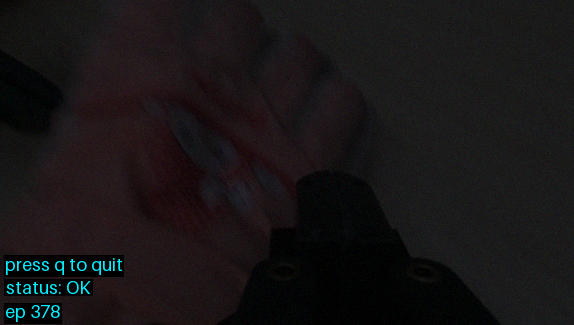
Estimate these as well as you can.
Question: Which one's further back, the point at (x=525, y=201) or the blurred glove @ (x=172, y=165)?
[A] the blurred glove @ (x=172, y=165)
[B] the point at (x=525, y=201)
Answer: [B] the point at (x=525, y=201)

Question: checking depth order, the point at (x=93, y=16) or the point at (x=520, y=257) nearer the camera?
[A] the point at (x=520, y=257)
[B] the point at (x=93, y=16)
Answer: [A] the point at (x=520, y=257)

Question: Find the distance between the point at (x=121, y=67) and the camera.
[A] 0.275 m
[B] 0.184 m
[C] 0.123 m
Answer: [B] 0.184 m

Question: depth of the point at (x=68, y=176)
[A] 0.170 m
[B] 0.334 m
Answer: [A] 0.170 m

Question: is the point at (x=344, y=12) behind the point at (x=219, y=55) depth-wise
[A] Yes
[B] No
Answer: [A] Yes

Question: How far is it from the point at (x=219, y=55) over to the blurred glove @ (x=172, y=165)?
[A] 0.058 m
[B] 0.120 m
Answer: [A] 0.058 m

